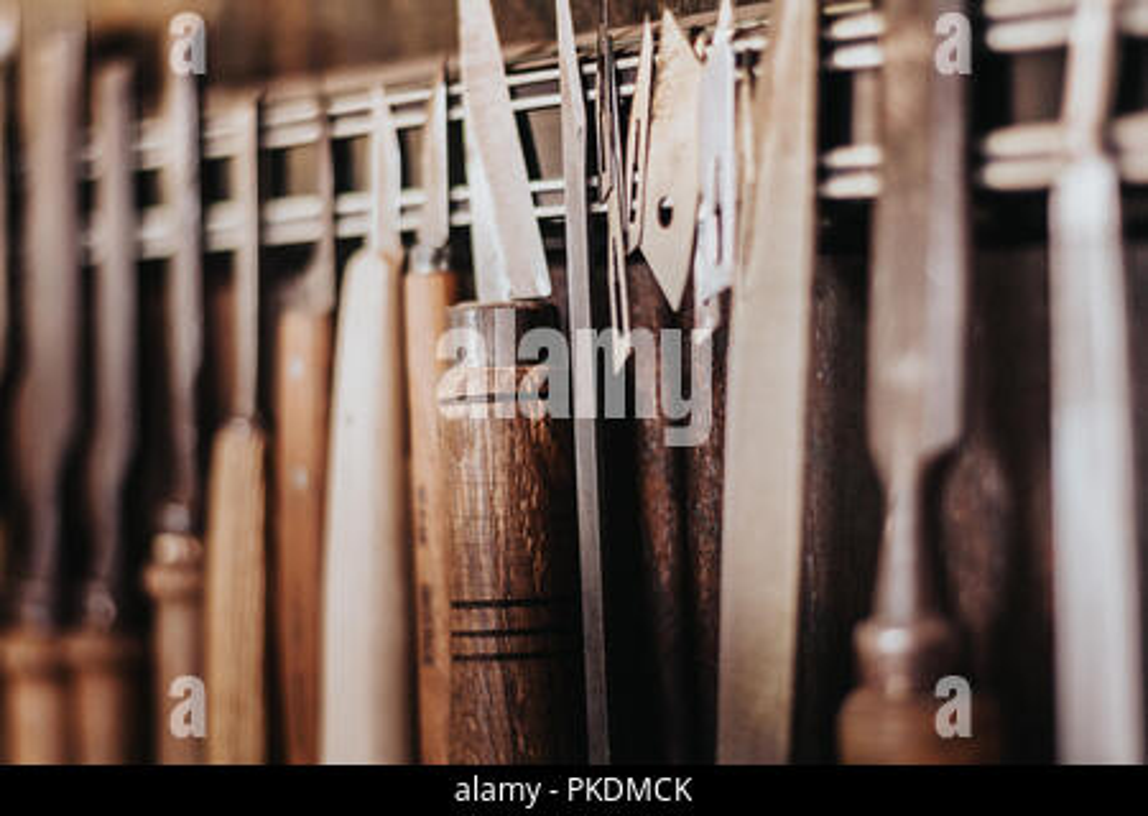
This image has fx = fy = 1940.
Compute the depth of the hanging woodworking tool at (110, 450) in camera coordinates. 547 millimeters
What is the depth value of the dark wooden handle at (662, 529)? 509 millimeters
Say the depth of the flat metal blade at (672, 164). 500 millimeters
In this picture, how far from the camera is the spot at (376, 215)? 537 millimeters
